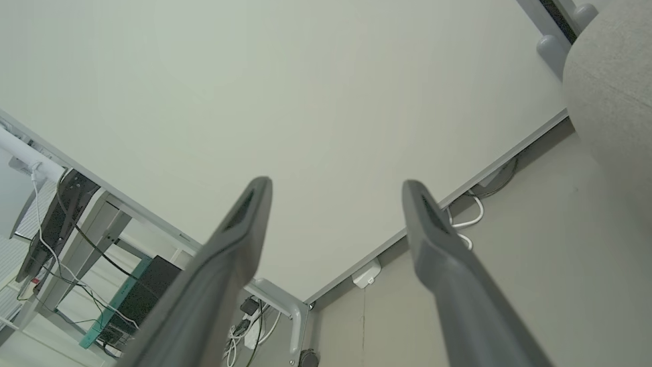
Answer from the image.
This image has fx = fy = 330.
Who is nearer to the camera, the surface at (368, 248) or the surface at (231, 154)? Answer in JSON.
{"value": "surface at (231, 154)"}

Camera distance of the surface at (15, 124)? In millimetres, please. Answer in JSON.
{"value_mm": 779}

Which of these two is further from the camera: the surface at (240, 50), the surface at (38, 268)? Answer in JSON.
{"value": "surface at (38, 268)"}

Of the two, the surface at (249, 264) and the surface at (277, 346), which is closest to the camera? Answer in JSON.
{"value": "surface at (249, 264)"}

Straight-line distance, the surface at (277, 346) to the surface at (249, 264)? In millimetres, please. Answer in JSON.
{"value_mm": 1264}

